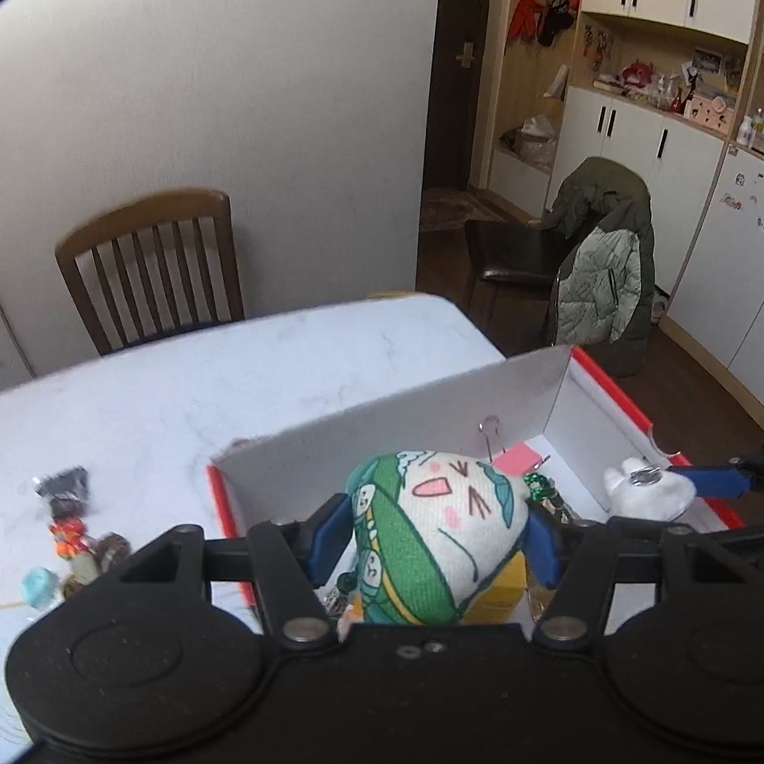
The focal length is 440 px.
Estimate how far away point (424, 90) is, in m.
0.948
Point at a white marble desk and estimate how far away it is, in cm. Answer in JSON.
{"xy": [211, 388], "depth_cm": 41.1}
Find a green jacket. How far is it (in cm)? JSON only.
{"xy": [605, 277], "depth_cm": 115.7}
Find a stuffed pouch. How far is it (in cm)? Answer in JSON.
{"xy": [441, 529], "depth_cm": 12.3}
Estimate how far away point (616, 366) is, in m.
1.273
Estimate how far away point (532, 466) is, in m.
0.344
